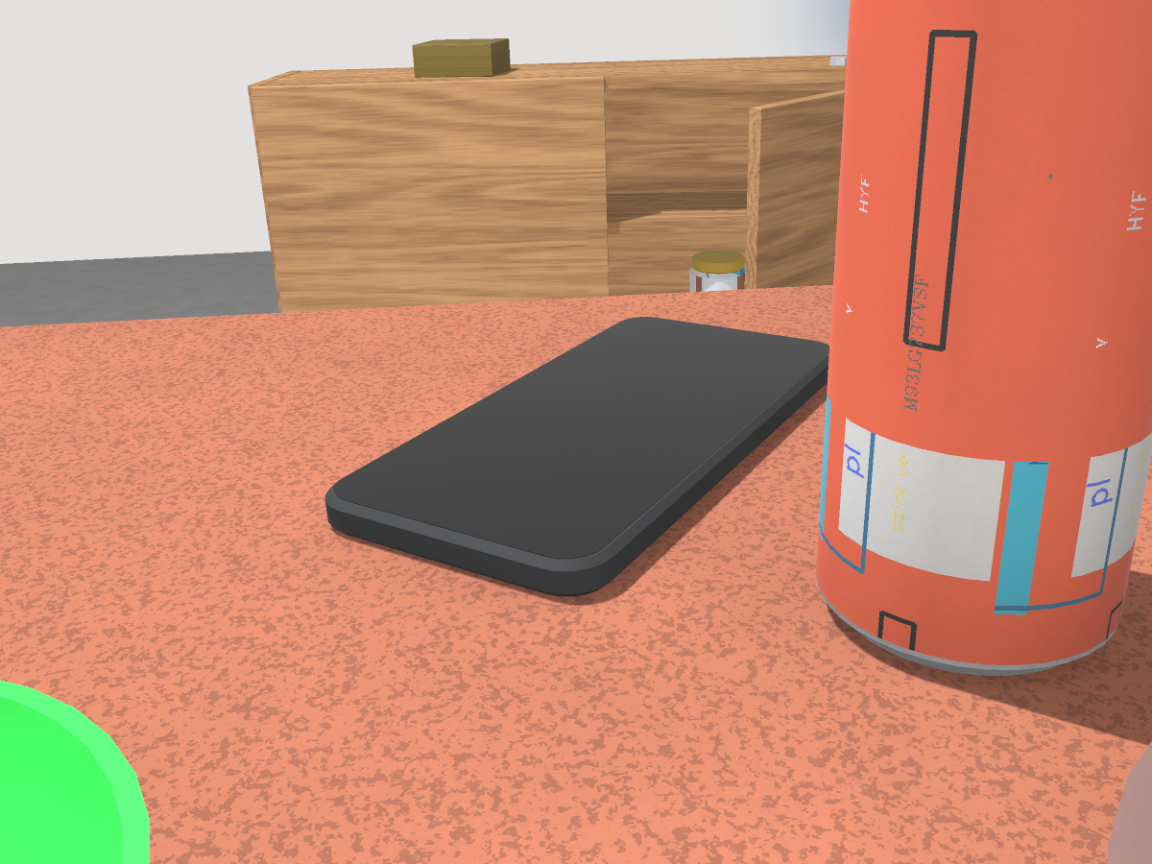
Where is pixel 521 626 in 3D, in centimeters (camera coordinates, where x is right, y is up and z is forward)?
(-1.0, -3.6, 20.7)

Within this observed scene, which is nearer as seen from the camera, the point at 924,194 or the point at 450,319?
the point at 924,194

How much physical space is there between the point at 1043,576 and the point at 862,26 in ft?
0.291

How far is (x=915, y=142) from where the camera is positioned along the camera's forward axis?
15.9cm

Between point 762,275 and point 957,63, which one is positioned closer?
point 957,63

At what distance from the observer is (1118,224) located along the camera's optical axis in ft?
0.506

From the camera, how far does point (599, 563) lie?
0.213 metres

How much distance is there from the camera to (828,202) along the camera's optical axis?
1.171 m

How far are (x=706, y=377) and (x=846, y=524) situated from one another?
11.3cm

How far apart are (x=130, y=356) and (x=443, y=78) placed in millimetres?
1131

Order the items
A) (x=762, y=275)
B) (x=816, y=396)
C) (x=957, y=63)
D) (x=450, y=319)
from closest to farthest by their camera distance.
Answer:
(x=957, y=63) → (x=816, y=396) → (x=450, y=319) → (x=762, y=275)

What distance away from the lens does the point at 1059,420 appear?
0.165 m

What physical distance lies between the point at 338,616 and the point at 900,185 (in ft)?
0.414

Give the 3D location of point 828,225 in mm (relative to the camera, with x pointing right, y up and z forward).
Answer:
(266, 219, 1183)

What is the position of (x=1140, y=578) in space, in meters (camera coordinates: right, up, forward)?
(0.108, -0.028, 0.215)

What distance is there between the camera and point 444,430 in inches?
10.70

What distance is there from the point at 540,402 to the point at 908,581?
0.413 ft

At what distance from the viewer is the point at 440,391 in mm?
320

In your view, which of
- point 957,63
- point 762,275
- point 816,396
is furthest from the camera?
point 762,275

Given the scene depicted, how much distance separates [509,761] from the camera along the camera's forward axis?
17.2 centimetres

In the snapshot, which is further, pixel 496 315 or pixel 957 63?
pixel 496 315

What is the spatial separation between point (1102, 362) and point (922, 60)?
0.166 ft

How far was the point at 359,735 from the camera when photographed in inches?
7.05
